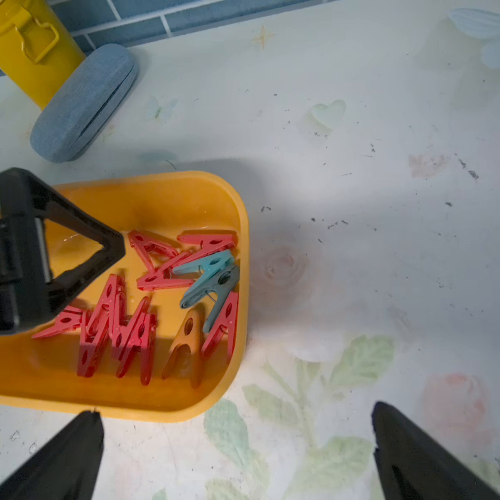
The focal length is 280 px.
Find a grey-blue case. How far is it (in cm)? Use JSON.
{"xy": [73, 117], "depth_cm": 32.7}
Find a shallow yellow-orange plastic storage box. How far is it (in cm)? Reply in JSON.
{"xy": [15, 370], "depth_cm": 25.1}
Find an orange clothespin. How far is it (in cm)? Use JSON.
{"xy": [188, 339], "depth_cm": 23.5}
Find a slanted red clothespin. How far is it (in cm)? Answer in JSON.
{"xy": [226, 318], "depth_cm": 23.3}
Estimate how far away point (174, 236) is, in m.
0.282
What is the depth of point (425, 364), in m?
0.204
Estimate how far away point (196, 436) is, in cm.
22.5
